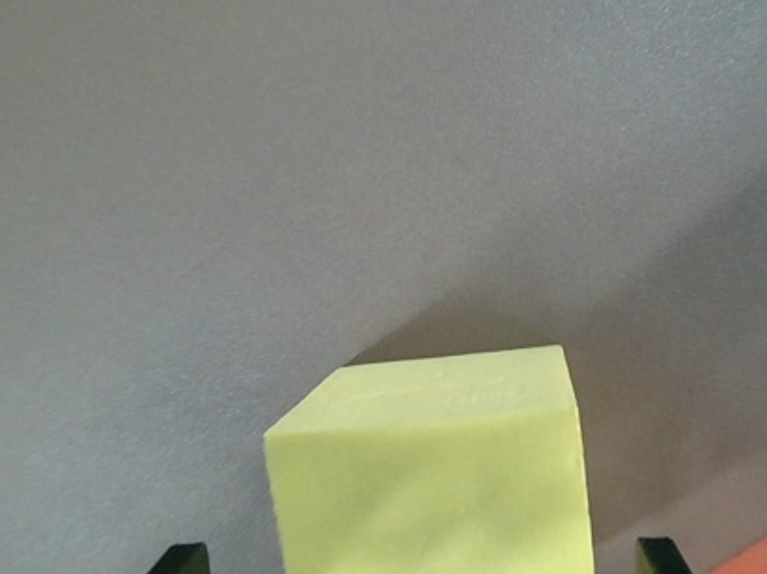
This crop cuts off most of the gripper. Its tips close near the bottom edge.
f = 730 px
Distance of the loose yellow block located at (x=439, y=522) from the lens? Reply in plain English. The scene depth at the loose yellow block located at (x=439, y=522) is 0.140 meters.
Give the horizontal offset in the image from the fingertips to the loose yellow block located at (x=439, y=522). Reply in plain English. The lateral shift required before the jaws line up with the loose yellow block located at (x=439, y=522) is 0.004 meters right.
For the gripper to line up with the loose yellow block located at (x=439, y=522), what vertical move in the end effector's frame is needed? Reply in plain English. For the arm to point straight at the loose yellow block located at (x=439, y=522), its up/down shift in the gripper's own frame is 0.017 meters up.
